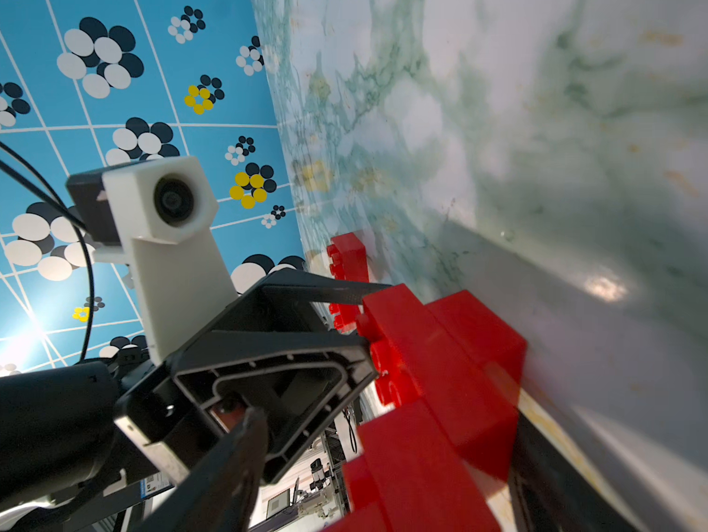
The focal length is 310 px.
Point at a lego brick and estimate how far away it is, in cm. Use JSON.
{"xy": [429, 495], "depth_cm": 6.0}
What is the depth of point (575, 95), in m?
0.07
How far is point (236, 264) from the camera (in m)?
0.69
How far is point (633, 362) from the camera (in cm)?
6.8
